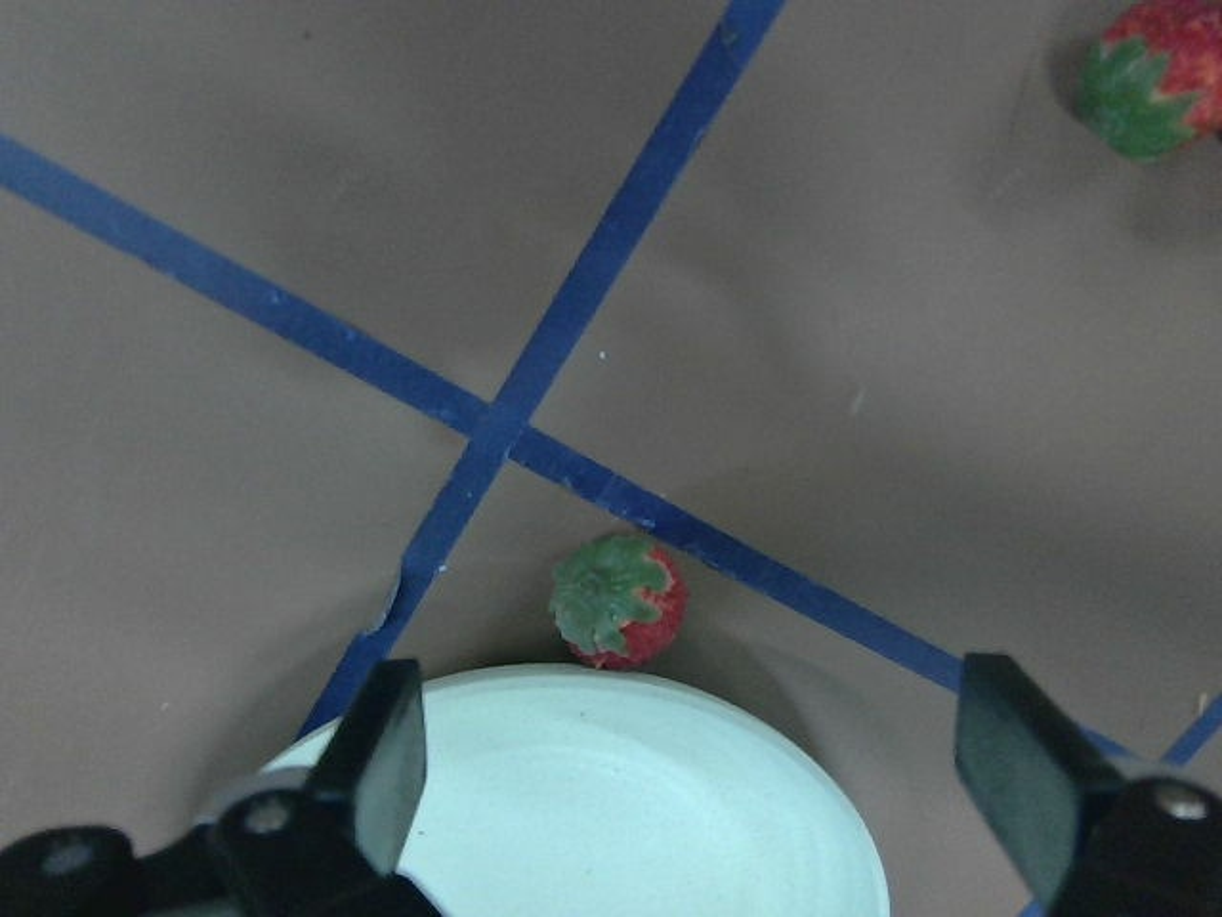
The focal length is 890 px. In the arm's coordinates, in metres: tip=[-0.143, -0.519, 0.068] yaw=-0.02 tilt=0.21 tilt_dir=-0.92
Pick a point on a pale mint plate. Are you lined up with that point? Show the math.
Pale mint plate: at (629, 812)
Going straight down, the gripper lands at: (652, 546)
Error right in the image ≈ -0.005 m
Error up in the image ≈ -0.088 m
Image right, in the arm's axes = (cos(yaw), sin(yaw)) = (cos(-0.02), sin(-0.02)) = (1.000, -0.020)
Image up, in the arm's axes = (-sin(yaw), cos(yaw)) = (0.020, 1.000)
Move = error right · image right + error up · image up = -0.005 · (1.000, -0.020) + (-0.088) · (0.020, 1.000) = (-0.007, -0.088) m
New position = tip + move = (-0.143, -0.519) + (-0.007, -0.088) = (-0.150, -0.607) m
Distance to move = √((-0.007)² + (-0.088)²) = 0.088 m
Lined up (within 0.02 m)? 0.088 ≥ 0.02, so no
